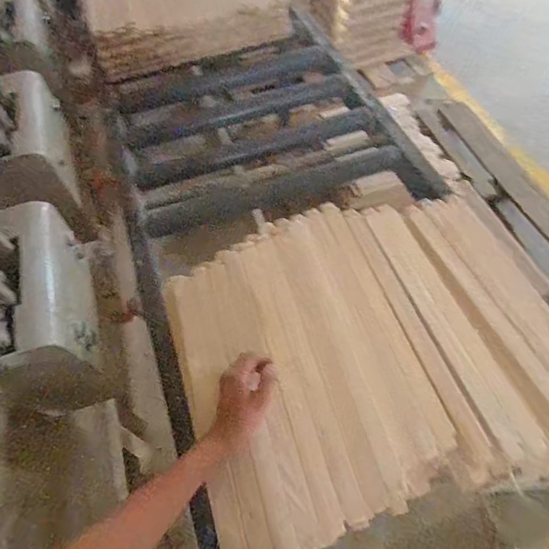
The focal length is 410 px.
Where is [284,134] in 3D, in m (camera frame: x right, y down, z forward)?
(0.025, -0.366, 1.062)

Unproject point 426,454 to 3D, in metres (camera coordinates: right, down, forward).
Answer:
(0.203, 0.241, 0.566)

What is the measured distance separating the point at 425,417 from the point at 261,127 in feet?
2.645

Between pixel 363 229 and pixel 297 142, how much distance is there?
0.417 m

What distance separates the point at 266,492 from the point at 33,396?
39.1cm

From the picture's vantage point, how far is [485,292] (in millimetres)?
689

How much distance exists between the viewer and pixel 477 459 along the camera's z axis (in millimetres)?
566

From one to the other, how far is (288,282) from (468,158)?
1.642 metres

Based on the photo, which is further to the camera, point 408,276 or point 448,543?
point 448,543

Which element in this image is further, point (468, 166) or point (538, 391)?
point (468, 166)

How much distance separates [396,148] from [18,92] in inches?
34.70

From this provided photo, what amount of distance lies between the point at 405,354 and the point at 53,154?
0.820 m

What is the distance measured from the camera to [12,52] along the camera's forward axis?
103.8cm

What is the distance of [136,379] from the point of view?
4.127ft

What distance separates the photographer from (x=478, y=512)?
107.2 cm

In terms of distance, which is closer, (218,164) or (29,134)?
(29,134)

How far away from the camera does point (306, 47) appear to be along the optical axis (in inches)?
49.55

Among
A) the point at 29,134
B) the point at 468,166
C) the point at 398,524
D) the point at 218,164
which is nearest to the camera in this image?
the point at 29,134

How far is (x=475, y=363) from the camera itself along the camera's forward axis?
63.3 cm

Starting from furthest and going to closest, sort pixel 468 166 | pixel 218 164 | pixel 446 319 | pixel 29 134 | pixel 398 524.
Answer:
pixel 468 166
pixel 398 524
pixel 218 164
pixel 29 134
pixel 446 319

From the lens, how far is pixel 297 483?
1.725 feet

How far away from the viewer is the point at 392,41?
215.0cm

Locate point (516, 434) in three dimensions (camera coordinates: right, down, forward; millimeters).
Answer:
(333, 220, 589)
